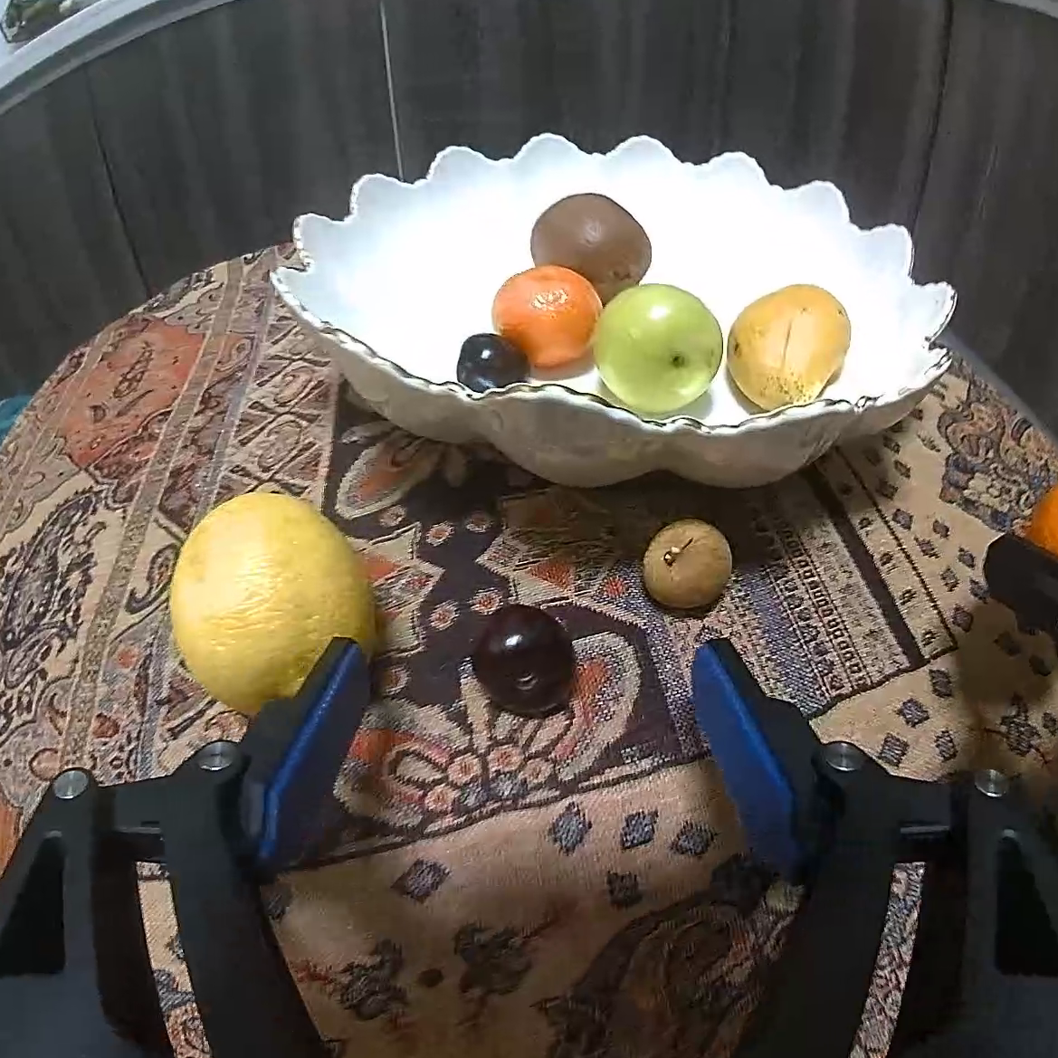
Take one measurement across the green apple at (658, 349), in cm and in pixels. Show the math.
Real span: about 4.5 cm
Endpoints: (614, 298), (698, 395)
Span in the image = sqrt((698 - 614)^2 + (395 - 298)^2) = 128 px
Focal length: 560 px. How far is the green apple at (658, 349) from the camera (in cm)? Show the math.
Depth = focal length * real span / span in the image = 560 * 4.5 / 128 = 19.7 cm
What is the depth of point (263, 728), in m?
0.079
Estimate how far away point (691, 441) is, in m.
0.132
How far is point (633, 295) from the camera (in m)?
0.184
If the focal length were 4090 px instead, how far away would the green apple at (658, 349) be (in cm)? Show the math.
Depth = focal length * real span / span in the image = 4090 * 4.5 / 128 = 143.8 cm
